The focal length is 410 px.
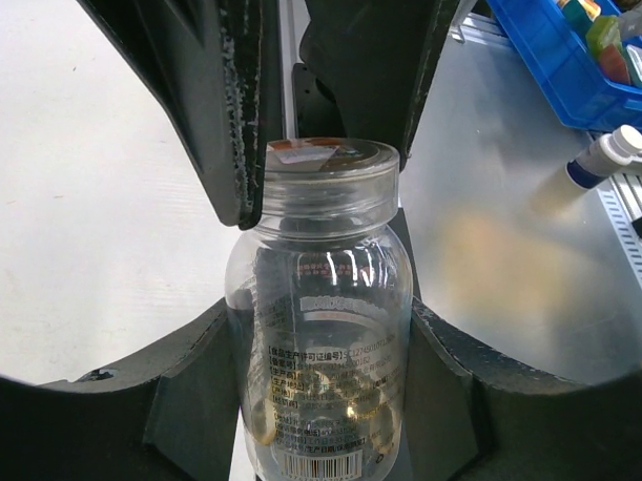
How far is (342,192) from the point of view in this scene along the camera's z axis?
0.309 ft

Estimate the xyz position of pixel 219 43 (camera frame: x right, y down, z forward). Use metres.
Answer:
(-0.017, -0.033, 0.070)

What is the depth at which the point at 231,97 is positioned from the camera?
7.5 cm

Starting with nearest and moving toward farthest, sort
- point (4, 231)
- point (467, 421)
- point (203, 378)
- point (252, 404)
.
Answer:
point (467, 421) → point (203, 378) → point (252, 404) → point (4, 231)

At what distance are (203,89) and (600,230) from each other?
632 mm

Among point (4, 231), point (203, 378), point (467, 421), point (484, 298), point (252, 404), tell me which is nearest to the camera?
point (467, 421)

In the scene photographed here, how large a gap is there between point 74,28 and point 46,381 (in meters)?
0.363

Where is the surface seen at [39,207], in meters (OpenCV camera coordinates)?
(-0.234, -0.027, 0.342)

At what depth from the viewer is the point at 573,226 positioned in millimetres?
546

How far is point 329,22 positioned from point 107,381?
10.5 centimetres

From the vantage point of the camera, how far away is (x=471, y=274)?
451mm

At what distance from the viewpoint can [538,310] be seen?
0.457m

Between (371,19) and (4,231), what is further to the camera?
(4,231)

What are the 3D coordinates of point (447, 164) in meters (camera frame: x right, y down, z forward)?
(0.161, -0.097, 0.526)

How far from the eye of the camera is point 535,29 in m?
0.669

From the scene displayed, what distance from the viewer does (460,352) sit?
0.087 m

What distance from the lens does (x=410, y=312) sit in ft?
0.376

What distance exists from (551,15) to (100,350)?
2.487 ft

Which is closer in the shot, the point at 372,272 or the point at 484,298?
the point at 372,272

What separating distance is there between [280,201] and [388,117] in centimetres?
4.0

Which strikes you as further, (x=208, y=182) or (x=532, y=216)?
(x=532, y=216)

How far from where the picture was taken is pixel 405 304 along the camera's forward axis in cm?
11.3

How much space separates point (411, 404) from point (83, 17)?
52.8cm
